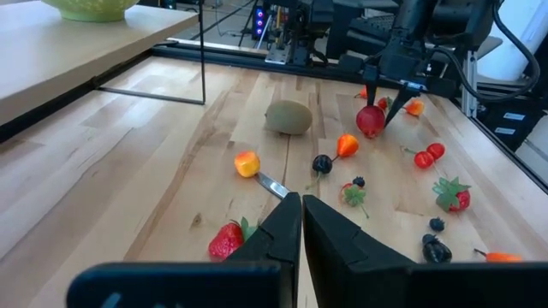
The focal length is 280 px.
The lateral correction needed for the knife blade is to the left.
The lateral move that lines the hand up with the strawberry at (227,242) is 2 in to the left.
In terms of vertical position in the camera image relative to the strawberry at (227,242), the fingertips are further up.
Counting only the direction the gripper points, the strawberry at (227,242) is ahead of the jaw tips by 4 in.
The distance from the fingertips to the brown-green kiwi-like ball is 13 in.
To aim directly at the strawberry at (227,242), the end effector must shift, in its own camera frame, down.
